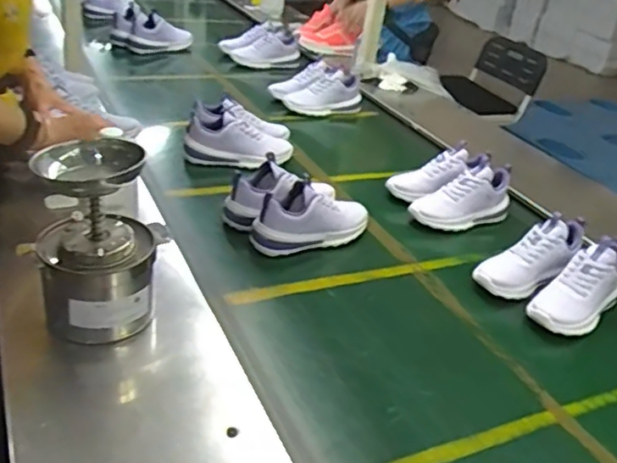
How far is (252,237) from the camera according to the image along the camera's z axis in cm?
107.1

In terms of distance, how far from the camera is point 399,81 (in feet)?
6.002

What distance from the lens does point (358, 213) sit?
1.114 m

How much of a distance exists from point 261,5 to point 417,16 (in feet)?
2.438

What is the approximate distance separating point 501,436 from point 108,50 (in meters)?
1.567

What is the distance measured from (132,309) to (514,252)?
614 millimetres

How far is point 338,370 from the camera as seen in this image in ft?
2.690

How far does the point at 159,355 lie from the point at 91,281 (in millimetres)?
129

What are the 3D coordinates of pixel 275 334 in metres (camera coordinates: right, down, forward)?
(-0.046, 0.141, 0.858)

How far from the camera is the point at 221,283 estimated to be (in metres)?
1.055

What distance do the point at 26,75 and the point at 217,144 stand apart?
39.4cm

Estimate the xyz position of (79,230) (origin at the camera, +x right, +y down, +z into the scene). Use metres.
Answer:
(-0.278, -0.002, 0.758)

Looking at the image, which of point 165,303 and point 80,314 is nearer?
point 80,314

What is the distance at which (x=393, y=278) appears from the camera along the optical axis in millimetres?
1028

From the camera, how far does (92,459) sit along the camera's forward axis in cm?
64.2

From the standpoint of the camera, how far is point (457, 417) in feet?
2.581

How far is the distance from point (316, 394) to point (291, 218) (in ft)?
1.137

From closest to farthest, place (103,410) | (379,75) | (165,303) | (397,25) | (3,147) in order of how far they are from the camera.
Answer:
(103,410), (165,303), (3,147), (379,75), (397,25)

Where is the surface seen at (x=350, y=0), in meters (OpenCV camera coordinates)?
(0.140, -0.770, 2.083)

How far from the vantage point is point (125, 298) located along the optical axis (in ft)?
2.444

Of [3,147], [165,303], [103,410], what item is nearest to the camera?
[103,410]

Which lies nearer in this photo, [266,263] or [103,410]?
[103,410]

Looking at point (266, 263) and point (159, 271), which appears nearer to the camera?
point (159, 271)
